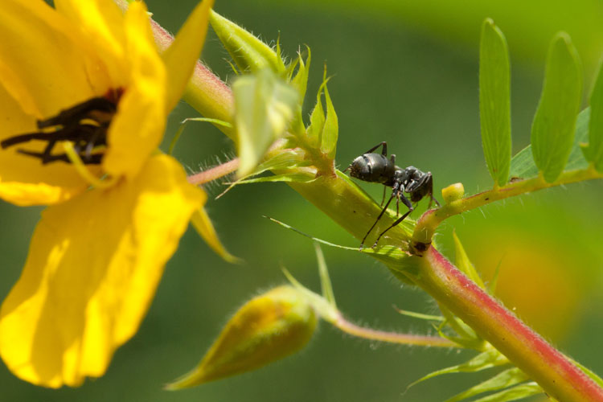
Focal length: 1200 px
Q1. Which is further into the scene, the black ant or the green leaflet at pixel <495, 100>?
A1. black ant

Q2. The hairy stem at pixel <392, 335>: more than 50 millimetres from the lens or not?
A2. Yep

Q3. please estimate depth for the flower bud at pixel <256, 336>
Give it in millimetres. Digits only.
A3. 101

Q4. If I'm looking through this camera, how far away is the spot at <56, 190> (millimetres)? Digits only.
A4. 83

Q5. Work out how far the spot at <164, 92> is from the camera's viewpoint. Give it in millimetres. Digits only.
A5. 76

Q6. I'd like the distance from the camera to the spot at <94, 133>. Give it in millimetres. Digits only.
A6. 88

